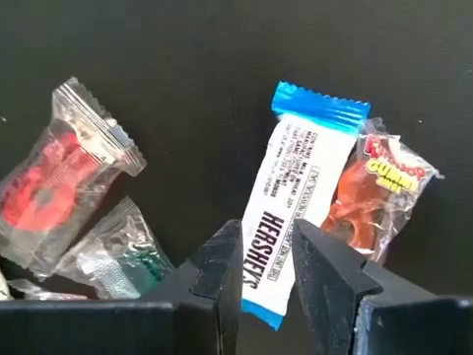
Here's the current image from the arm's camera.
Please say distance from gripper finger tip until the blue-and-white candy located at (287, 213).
0.3 inches.

